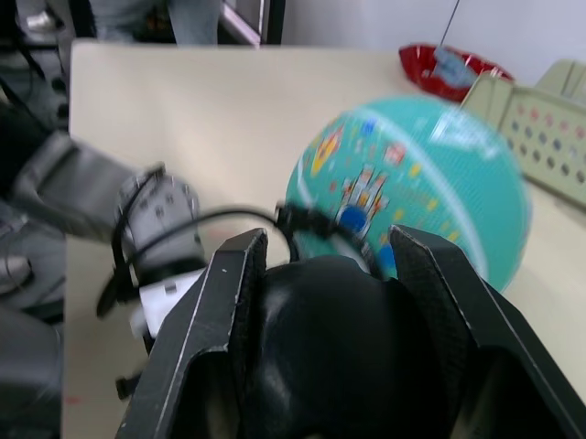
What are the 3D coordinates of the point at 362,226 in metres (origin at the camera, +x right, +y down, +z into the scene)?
(0.040, 0.006, 0.201)

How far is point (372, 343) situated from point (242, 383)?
26mm

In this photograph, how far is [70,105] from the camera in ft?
1.582

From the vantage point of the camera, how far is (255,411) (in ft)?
0.213

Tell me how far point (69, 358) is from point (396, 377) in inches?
10.04

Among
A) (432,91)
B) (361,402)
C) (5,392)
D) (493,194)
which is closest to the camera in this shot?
(361,402)

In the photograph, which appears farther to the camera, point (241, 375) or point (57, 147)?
point (57, 147)

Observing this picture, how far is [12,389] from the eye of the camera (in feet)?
1.164

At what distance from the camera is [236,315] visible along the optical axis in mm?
64

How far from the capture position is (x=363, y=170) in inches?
8.04

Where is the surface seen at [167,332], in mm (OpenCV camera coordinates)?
(-22, 20, 61)

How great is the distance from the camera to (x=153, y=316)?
0.582 ft

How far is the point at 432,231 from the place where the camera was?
19.1 cm

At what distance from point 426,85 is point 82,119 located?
0.580 meters

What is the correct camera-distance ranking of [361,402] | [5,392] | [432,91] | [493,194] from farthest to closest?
[432,91] > [5,392] > [493,194] > [361,402]

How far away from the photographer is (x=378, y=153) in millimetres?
204

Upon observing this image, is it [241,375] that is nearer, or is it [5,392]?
[241,375]

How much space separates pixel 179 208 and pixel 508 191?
0.209 m

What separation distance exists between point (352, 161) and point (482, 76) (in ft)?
1.220

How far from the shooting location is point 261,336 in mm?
70

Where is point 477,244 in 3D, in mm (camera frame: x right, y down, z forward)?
(102, 16, 192)

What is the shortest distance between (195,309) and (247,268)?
0.016 meters
